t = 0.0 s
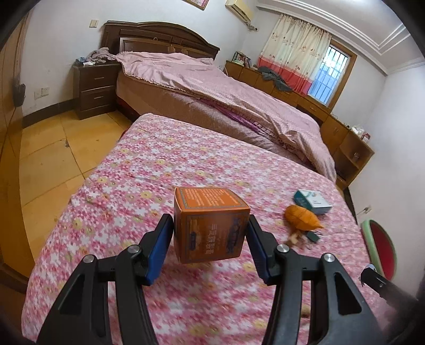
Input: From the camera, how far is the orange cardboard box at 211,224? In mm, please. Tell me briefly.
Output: Roughly 99 mm.
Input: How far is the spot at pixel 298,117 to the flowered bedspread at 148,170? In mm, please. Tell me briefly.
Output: Just about 1589 mm.
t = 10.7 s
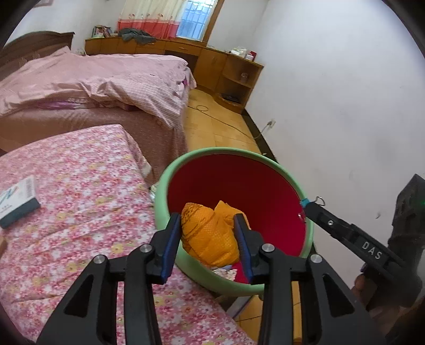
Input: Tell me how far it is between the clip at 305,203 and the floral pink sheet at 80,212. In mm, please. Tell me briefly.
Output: roughly 267 mm
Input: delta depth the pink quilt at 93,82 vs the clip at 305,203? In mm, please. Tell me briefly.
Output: The pink quilt at 93,82 is farther by 326 mm.
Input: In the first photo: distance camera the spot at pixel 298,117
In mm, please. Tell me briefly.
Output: Somewhere near 1361 mm.
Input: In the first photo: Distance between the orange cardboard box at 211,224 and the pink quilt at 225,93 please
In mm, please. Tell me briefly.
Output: That's roughly 992 mm.
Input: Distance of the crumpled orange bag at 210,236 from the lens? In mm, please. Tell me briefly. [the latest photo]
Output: The camera is 92 mm from the crumpled orange bag at 210,236.
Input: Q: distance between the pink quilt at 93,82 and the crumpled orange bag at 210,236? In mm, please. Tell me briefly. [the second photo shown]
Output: Around 784 mm, point to point.
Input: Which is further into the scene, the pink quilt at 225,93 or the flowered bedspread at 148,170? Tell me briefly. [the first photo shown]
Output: The pink quilt is more distant.
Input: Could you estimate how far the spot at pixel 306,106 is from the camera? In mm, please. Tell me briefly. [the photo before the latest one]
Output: Roughly 2407 mm.
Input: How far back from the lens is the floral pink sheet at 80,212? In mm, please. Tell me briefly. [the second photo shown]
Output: Roughly 147 mm.
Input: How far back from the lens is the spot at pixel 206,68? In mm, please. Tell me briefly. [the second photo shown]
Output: Looks like 2277 mm.
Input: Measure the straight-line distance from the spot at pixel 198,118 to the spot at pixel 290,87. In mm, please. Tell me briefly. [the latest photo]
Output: Somewhere around 1026 mm.
